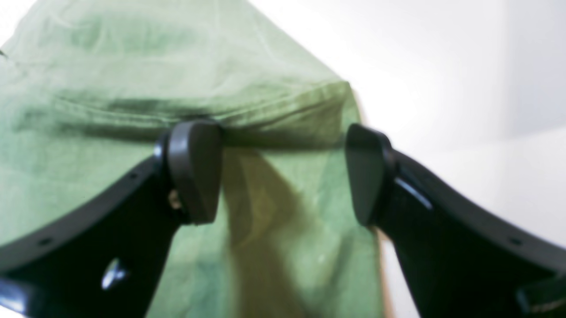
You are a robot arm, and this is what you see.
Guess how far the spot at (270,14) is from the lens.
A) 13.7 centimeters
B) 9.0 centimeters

A

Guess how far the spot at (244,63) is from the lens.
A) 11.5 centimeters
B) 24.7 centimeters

A

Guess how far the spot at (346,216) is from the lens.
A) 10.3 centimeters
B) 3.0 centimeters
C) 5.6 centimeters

A

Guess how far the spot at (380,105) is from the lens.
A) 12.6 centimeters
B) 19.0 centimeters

A

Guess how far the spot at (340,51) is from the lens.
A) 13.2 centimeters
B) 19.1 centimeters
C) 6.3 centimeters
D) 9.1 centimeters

A

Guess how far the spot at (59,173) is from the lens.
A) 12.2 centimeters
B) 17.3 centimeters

A

